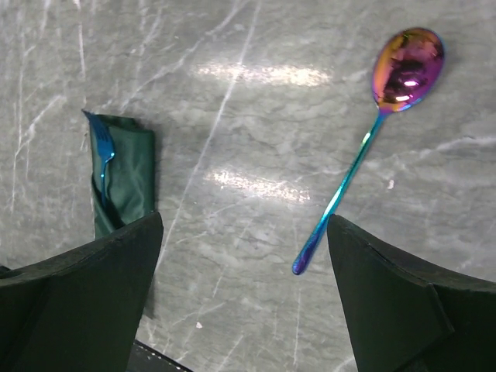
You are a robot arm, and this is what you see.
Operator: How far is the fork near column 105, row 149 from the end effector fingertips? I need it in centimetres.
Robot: 23.7
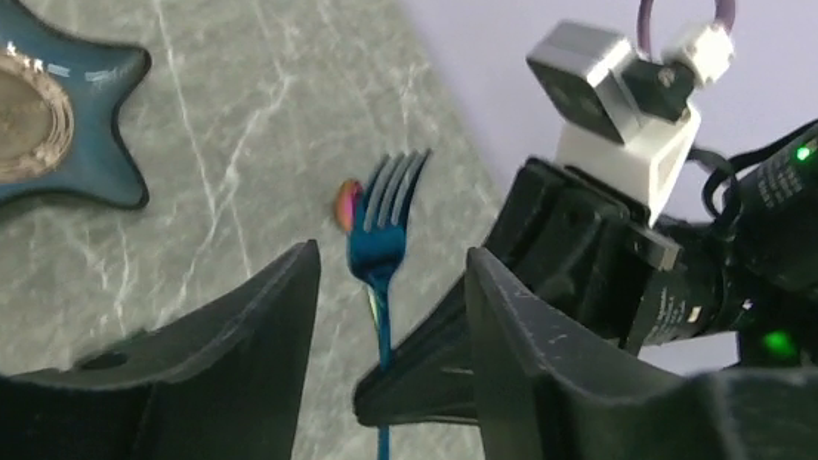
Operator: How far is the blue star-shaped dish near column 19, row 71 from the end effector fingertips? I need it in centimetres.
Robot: 40.5
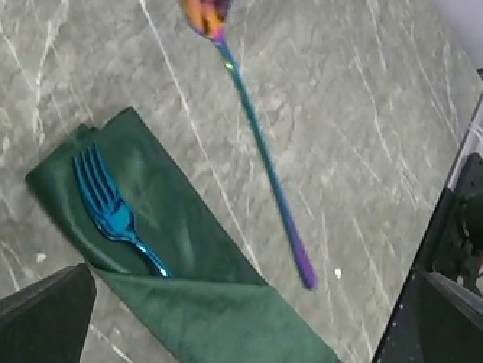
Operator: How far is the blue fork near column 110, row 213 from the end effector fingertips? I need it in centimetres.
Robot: 19.7
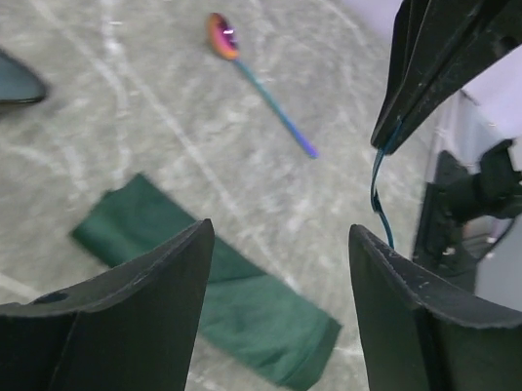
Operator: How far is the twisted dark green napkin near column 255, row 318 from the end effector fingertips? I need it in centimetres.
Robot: 21.4
